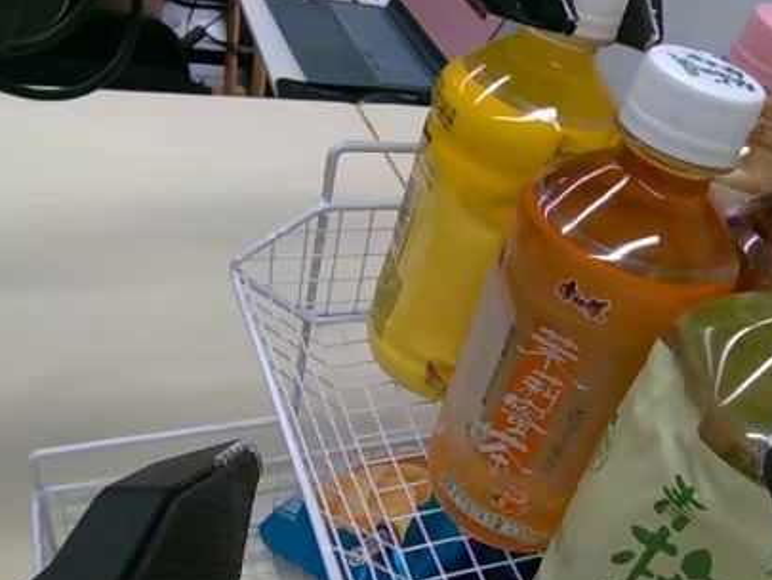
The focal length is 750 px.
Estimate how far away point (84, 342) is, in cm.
47.9
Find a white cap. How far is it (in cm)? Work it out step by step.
Position in the image: (690, 105)
Edge pixels: (635, 80), (750, 132)
Span in the image = √((750 − 635)² + (132 − 80)²) = 126 px
Real span ≈ 3.1 cm
Distance from the camera = focal length × real span ÷ span in the image = 750 × 3.1 ÷ 126 = 18.5 cm
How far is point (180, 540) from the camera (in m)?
0.074
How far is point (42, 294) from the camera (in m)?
0.499
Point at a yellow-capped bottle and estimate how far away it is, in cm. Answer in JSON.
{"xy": [521, 103], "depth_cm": 23.4}
